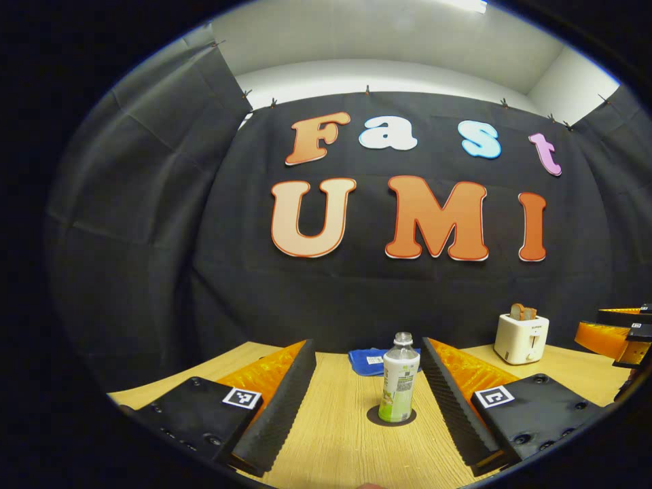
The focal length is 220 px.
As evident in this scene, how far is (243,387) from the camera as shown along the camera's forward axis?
83mm

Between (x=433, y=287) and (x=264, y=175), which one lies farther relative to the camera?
(x=264, y=175)

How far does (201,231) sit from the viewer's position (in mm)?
796

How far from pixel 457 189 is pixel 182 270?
1045mm

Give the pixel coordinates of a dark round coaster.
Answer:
(374,417)

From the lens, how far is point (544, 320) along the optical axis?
0.34 m

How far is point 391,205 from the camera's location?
657mm

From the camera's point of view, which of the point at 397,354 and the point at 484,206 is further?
the point at 484,206

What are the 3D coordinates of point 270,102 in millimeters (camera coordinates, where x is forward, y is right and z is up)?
(996, -379, 941)

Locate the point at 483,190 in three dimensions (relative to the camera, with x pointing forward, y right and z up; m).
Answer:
(0.591, 0.541, 0.224)

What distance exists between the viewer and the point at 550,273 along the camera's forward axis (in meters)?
0.49

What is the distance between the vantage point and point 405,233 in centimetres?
63.7

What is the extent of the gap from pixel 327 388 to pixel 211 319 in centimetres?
57.4

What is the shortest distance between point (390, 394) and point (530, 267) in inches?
28.43

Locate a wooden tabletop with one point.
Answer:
[339, 441]

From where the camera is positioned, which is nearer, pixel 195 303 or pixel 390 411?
pixel 390 411

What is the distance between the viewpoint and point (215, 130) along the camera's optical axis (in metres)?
0.79

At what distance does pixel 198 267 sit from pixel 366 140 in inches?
34.30

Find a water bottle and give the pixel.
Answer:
[399,377]

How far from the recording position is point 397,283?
2.083ft
